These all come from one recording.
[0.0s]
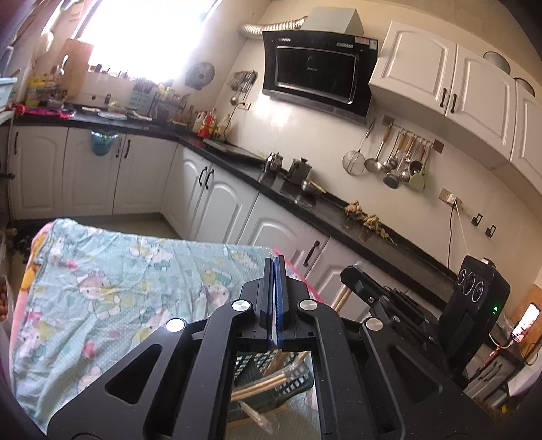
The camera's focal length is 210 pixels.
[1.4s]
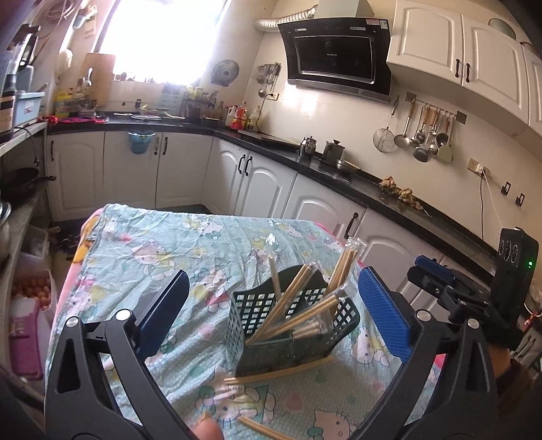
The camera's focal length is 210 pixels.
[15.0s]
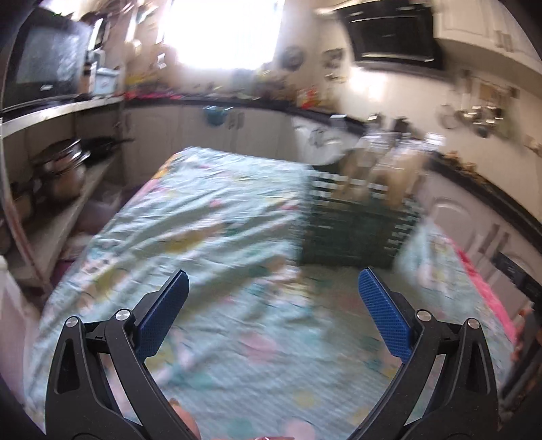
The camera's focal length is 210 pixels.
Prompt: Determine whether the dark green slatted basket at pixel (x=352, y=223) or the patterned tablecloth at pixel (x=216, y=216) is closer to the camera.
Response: The dark green slatted basket is in front.

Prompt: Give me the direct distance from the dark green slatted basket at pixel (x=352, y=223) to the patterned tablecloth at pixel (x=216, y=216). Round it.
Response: ~22 cm

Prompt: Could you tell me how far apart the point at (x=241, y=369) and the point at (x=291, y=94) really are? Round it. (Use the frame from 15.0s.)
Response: That's roughly 226 cm.

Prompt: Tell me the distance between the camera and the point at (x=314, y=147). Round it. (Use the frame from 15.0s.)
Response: Close to 134 cm.

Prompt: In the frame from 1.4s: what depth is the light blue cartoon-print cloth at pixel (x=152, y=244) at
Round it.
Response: I'd say 43 cm.

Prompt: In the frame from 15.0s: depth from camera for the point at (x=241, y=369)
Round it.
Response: 15 cm.

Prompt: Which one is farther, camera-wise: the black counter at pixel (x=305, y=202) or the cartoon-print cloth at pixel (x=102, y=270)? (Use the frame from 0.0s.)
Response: That's the black counter.

